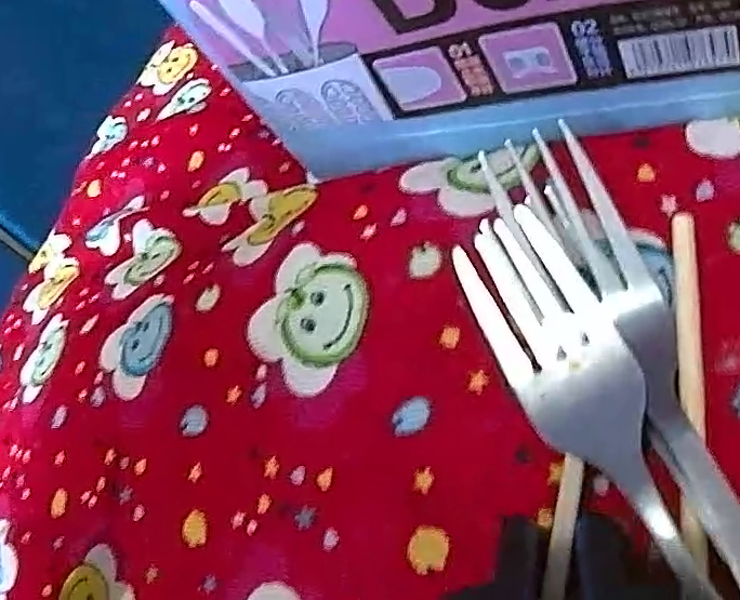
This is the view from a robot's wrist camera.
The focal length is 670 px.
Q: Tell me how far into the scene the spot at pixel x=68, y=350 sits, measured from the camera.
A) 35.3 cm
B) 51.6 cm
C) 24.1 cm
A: C
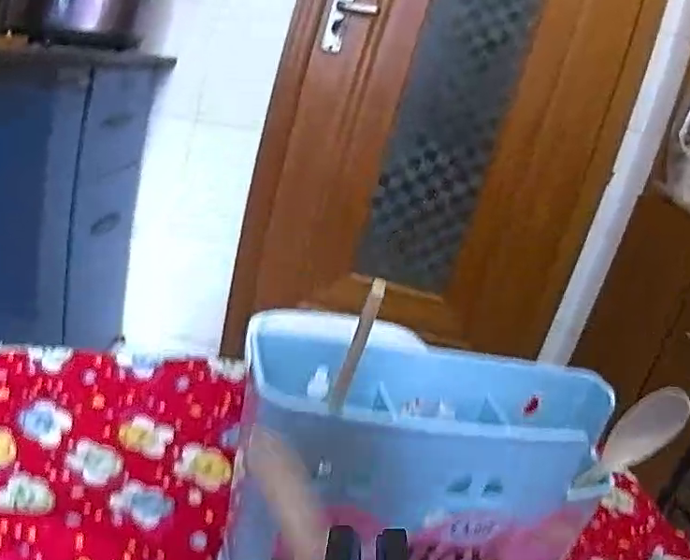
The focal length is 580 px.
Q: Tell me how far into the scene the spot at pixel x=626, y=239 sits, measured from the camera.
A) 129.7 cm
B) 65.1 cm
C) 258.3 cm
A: A
